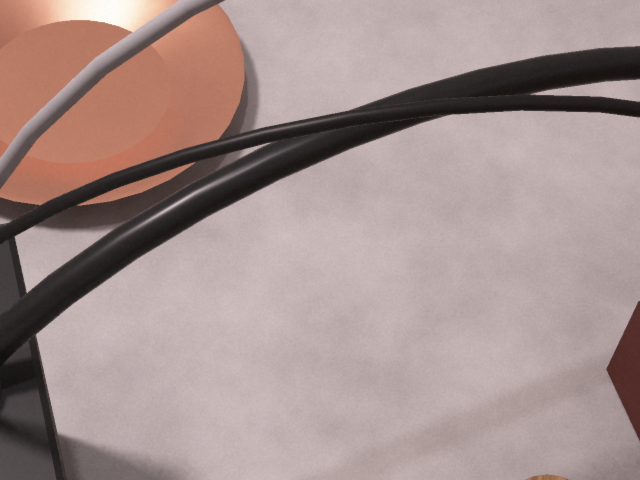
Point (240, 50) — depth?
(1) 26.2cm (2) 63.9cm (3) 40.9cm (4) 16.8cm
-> 2
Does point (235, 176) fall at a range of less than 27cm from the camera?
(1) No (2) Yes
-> 1
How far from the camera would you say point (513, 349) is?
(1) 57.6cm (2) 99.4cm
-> 1
